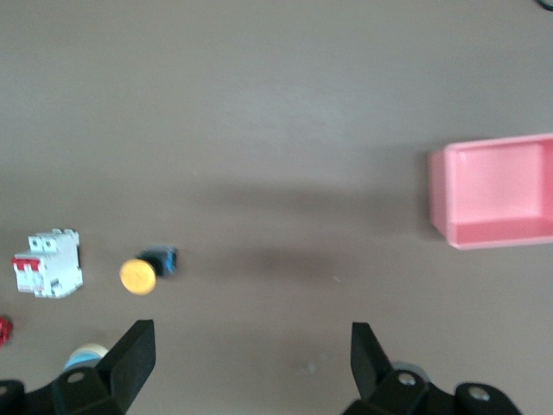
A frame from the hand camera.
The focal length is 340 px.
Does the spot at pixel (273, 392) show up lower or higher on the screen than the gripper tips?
The spot at pixel (273, 392) is lower in the 2D image.
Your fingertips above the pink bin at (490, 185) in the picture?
No.
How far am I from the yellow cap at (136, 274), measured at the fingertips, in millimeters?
248 mm.
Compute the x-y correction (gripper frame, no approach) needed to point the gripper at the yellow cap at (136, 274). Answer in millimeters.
You'd move 143 mm left and 35 mm down.
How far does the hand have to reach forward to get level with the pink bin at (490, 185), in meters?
Looks like 0.246 m.
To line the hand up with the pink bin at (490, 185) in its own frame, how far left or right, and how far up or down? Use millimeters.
The gripper should go 271 mm right and 60 mm up.
